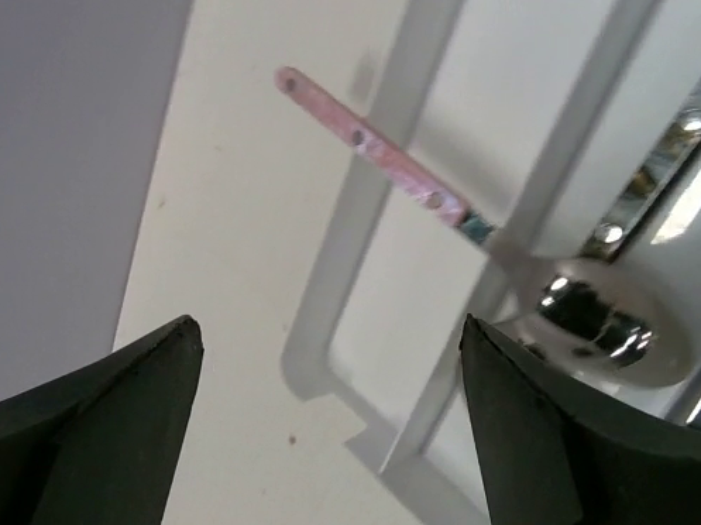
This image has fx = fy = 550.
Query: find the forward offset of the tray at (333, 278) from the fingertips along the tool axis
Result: 3.9 inches forward.
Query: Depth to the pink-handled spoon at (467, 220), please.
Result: 9.0 inches from the camera.
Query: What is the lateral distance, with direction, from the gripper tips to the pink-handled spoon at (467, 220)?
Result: From here, 2.1 inches right.
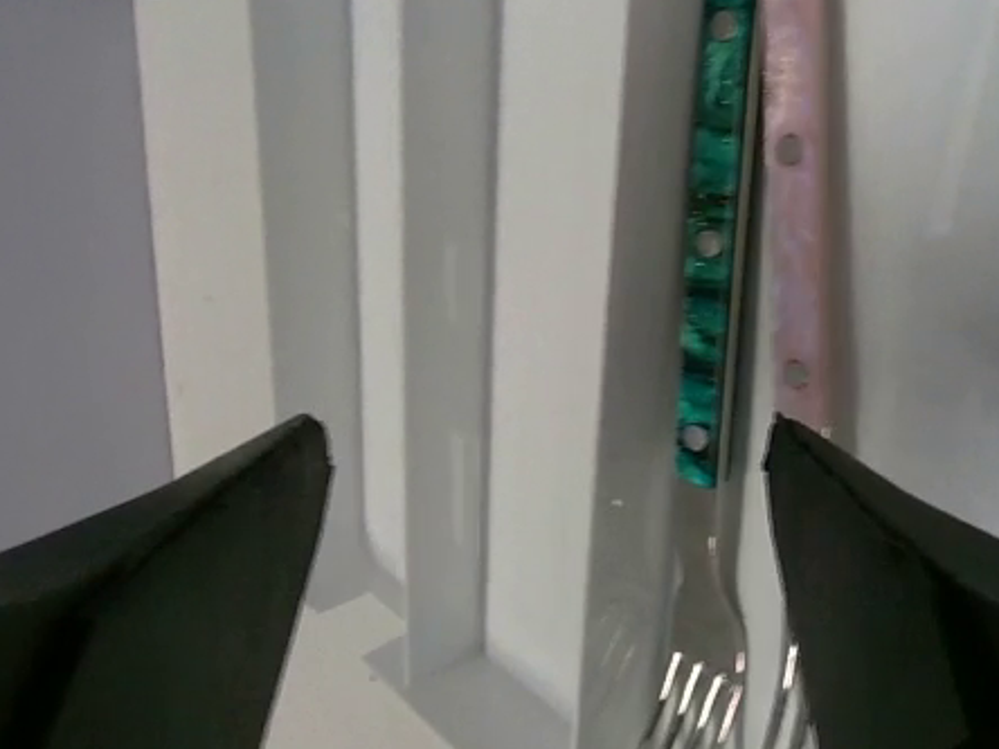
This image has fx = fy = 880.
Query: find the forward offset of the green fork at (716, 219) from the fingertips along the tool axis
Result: 2.5 inches forward.
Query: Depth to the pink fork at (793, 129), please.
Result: 7.0 inches from the camera.
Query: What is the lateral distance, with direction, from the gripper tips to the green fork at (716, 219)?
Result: From here, 1.4 inches right.
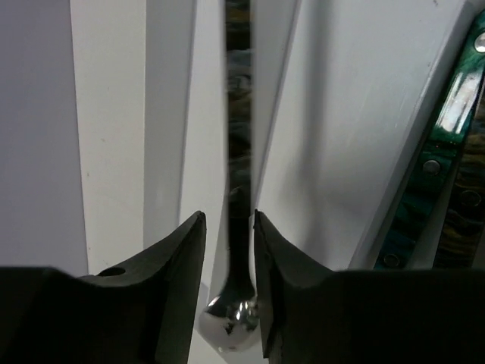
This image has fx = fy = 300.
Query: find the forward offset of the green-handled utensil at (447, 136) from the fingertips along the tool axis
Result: 0.2 inches forward.
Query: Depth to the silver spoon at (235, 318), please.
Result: 5.5 inches from the camera.
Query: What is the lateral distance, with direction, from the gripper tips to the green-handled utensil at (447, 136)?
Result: From here, 3.4 inches right.
